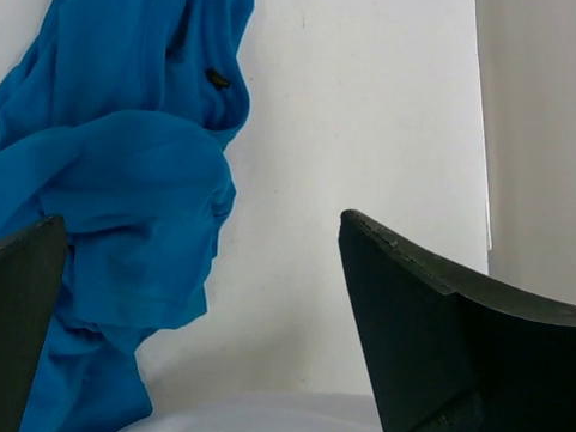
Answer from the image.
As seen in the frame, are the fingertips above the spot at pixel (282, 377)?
Yes.
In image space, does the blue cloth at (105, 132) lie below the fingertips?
No.
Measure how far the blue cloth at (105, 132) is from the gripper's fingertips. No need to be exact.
The gap is 5 in.
